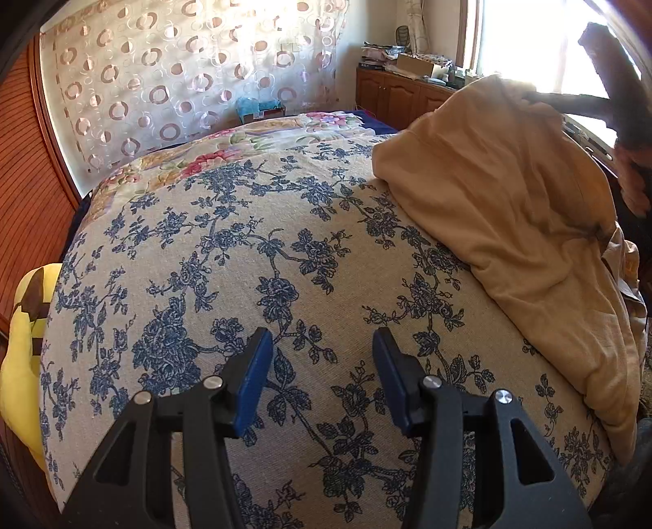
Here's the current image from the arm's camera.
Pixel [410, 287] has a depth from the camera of 14.8 centimetres.
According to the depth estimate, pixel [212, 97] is 133.9 centimetres from the camera.
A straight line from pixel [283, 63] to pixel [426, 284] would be 198.9 centimetres long.
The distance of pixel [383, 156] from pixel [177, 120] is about 183.7 centimetres.
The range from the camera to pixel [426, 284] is 14.9 centimetres.
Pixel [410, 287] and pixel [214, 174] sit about 22.2 centimetres from each other.
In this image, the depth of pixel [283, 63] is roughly 136.1 centimetres.
